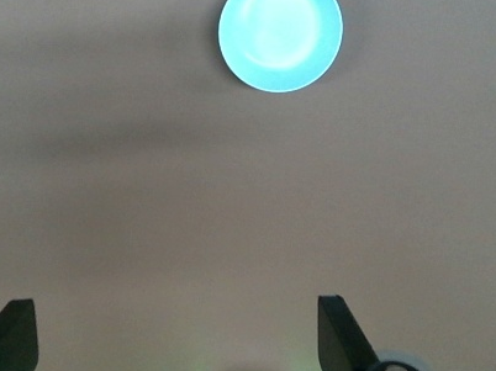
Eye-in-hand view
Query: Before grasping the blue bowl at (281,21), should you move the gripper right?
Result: Yep
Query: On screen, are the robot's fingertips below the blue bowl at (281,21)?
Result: Yep.
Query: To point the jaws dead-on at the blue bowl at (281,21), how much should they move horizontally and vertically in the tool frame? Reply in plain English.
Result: The in-plane displacement from the gripper axis to the blue bowl at (281,21) amounts to 9.0 centimeters right and 13.5 centimeters up.
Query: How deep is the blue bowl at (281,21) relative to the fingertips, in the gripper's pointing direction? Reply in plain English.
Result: Along where the gripper points, the separation between its tips and the blue bowl at (281,21) is 35.2 centimeters.
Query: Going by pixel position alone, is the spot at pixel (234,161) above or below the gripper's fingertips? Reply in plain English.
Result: The spot at pixel (234,161) appears above the gripper's fingertips in the photo.
